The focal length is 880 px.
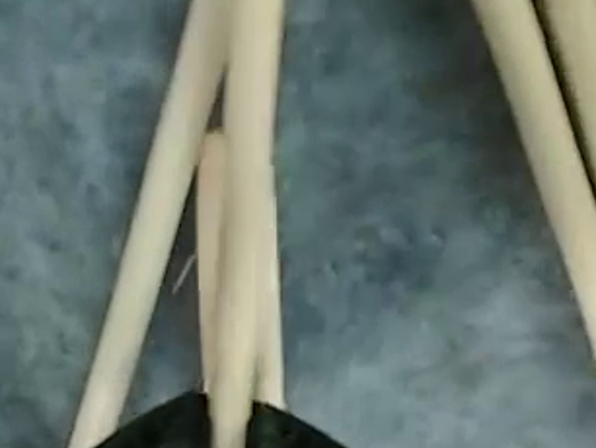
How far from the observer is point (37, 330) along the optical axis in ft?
0.403

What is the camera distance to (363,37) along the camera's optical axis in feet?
0.359

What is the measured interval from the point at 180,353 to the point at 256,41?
4.6 cm

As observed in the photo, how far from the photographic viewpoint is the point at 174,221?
0.116 metres

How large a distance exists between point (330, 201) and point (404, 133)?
13mm

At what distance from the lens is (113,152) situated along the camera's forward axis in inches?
4.49

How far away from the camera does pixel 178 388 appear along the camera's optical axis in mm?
126

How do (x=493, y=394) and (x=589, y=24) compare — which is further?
(x=493, y=394)

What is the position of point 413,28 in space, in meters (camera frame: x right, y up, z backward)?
(0.014, 0.024, -0.109)

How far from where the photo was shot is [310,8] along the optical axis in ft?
0.355

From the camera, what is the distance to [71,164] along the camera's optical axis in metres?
0.115

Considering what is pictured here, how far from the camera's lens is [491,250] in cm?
11.9

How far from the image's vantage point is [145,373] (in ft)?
0.411

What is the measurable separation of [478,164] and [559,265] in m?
0.019

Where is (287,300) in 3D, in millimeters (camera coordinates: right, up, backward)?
(-1, -11, -122)

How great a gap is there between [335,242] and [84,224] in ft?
0.111

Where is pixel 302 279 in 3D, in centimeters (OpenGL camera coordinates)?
(0.1, -0.8, -12.1)

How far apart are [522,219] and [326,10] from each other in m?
0.038

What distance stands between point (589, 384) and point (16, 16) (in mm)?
92
